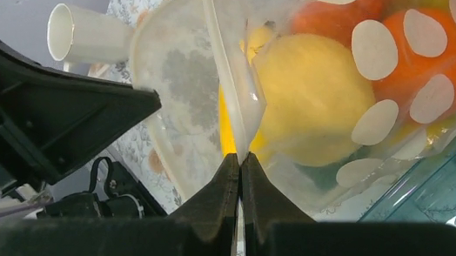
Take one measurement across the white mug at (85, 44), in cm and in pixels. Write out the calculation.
True span ≈ 7.8 cm
Edge pixels: (82, 63), (93, 12)
Span in pixels = √((93 - 82)² + (63 - 12)²) = 52 px
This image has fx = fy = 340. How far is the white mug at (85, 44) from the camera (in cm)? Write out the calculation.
Distance = focal length · true span / span in pixels = 340 · 7.8 / 52 = 51.0 cm
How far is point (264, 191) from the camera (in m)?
0.10
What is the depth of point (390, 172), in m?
0.32
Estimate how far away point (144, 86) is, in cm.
24.4
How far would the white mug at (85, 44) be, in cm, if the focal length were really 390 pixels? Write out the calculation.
Distance = focal length · true span / span in pixels = 390 · 7.8 / 52 = 58.5 cm
